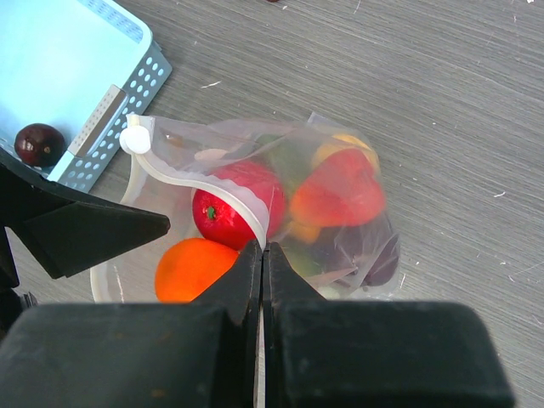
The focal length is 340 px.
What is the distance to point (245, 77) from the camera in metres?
0.389

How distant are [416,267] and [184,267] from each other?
250 mm

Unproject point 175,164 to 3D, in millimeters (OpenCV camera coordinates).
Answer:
(-53, -25, 193)

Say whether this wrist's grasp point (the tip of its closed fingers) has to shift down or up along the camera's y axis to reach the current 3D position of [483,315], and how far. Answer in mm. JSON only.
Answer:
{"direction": "down", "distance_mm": 96}

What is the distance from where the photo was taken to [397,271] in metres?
0.361

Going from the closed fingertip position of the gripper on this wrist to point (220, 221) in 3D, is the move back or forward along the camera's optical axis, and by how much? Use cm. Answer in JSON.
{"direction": "forward", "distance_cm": 11.5}

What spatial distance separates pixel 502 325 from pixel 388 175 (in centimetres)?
19.6

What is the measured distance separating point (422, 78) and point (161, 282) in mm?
338

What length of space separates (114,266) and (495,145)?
1.487 feet

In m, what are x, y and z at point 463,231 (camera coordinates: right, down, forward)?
(0.210, 0.025, 0.354)

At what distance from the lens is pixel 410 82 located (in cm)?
36.5

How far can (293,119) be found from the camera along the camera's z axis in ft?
1.248

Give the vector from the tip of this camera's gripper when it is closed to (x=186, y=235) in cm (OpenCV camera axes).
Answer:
(-6.5, 0.6, 13.0)

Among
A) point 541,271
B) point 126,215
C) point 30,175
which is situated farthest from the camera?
point 541,271

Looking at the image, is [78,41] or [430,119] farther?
[78,41]

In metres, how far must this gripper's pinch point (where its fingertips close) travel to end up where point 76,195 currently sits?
0.113

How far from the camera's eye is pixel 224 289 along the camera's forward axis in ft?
0.299

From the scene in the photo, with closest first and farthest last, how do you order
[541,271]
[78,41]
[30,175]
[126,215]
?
[30,175] < [126,215] < [541,271] < [78,41]

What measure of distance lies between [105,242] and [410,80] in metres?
0.343

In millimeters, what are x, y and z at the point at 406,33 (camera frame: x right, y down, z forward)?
(154, -193, 367)

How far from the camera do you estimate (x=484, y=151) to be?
353mm

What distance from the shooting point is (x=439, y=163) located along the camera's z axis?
35.9 centimetres

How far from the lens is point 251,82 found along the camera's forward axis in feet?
1.272

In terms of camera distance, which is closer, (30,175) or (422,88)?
(30,175)

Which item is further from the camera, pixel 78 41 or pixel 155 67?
pixel 78 41

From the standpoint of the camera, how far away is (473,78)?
0.357 metres

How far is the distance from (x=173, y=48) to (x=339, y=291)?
0.343 metres
